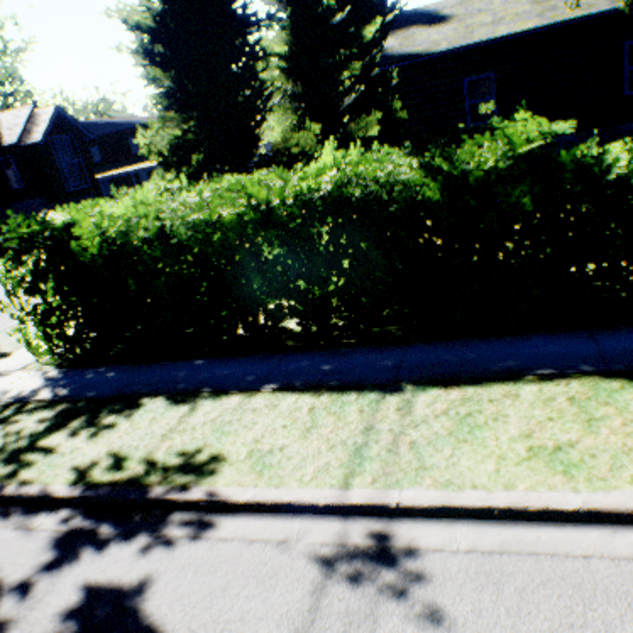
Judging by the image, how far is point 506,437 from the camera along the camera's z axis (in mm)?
4758

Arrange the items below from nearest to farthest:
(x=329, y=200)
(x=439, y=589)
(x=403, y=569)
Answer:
(x=439, y=589) → (x=403, y=569) → (x=329, y=200)

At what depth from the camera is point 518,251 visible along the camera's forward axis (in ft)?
21.7

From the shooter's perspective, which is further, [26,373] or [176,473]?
[26,373]

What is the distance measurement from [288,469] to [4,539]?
2.81 metres

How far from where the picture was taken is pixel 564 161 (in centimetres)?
618

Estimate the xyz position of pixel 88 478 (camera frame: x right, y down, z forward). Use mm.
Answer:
(-2382, 1712, 5635)

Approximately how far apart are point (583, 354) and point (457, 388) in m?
1.48

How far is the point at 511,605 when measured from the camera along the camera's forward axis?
3269 mm

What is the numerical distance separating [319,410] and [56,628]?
3109 mm

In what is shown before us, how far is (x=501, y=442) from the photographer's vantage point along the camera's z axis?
470cm

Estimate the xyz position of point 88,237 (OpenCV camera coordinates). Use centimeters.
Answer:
(-360, -121, 875)

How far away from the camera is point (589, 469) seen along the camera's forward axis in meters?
4.13

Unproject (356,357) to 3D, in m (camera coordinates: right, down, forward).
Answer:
(0.53, 0.57, 7.15)

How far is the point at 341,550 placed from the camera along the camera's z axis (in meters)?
4.03

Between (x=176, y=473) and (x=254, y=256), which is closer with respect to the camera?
(x=176, y=473)

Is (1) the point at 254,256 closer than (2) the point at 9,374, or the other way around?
(1) the point at 254,256

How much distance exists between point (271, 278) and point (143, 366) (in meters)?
2.70

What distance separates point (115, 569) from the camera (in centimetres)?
437

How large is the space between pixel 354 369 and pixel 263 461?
2007 mm

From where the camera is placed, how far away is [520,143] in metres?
6.35

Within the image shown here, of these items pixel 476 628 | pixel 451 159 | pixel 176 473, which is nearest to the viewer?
pixel 476 628

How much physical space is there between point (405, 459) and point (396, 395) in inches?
48.8
